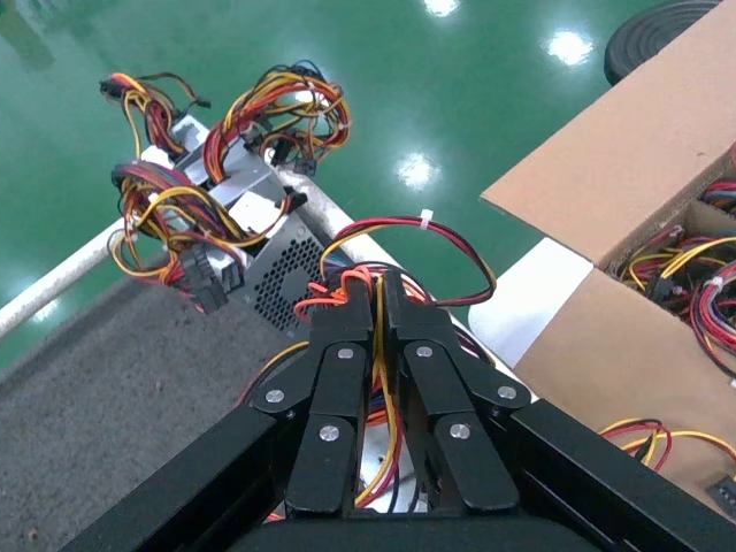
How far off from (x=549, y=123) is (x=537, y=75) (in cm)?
25.8

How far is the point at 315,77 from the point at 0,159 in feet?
10.707

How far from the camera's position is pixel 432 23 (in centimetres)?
224.2

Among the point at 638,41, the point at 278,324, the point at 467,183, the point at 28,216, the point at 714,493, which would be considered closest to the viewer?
the point at 714,493

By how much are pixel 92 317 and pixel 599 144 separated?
618 mm

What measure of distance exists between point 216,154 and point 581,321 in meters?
0.343

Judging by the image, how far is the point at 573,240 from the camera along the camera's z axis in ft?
1.367

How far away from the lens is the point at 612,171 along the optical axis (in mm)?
446

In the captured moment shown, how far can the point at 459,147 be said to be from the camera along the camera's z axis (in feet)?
6.045

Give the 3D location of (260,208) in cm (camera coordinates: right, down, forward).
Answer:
(-9.3, -5.8, 42.8)

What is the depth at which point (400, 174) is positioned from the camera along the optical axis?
186.0 centimetres

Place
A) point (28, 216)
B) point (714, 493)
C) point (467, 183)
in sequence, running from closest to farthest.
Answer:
point (714, 493)
point (467, 183)
point (28, 216)

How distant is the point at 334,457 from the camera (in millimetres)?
88

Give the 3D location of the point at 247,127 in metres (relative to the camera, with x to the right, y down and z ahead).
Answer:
(-0.112, -0.138, 0.459)

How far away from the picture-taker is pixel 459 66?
2.055 metres

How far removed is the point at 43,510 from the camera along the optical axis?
20.07 inches

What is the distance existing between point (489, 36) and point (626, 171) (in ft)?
6.207

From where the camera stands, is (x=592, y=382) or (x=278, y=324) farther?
(x=278, y=324)

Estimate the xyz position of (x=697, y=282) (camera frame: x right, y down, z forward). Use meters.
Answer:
(0.239, 0.005, 0.373)

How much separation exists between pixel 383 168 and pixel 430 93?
15.67 inches

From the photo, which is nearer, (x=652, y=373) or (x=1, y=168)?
(x=652, y=373)

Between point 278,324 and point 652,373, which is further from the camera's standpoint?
point 278,324

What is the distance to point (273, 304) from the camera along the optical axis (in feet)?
1.436
